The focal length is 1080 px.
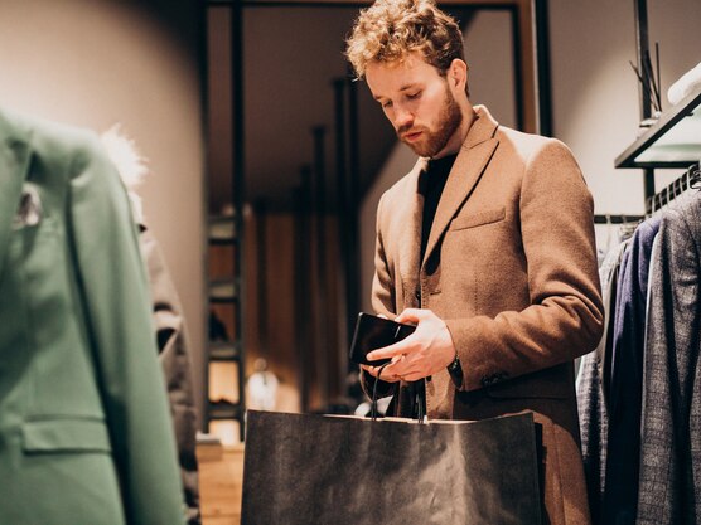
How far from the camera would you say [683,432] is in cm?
193

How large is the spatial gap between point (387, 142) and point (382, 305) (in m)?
6.71

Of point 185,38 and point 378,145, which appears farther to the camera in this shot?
point 378,145

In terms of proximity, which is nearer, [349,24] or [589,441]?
[589,441]

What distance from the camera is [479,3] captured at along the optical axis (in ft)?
16.8

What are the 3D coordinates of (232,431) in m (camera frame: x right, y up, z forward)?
(-0.86, -1.23, 7.88)

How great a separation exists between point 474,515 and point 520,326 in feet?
1.03

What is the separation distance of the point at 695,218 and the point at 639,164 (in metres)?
0.91

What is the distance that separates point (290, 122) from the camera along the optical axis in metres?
8.54

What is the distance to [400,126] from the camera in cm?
208

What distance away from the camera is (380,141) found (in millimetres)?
8851

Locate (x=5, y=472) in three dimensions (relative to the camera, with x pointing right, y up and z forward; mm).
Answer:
(-417, -255, 1312)

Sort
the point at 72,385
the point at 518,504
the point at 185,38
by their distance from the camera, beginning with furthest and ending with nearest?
the point at 185,38 > the point at 518,504 > the point at 72,385

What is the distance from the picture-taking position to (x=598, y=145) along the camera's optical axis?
3876mm

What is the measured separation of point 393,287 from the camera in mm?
2217

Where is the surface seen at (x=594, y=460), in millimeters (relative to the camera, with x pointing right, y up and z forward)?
(507, -411, 2249)

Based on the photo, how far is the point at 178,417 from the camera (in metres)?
1.94

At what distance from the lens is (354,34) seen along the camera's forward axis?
213 cm

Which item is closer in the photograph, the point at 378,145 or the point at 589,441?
the point at 589,441

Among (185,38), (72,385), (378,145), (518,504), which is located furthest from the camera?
(378,145)

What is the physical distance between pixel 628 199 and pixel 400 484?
84.1 inches

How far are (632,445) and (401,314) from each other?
52cm

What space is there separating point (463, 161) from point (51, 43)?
2.88 m
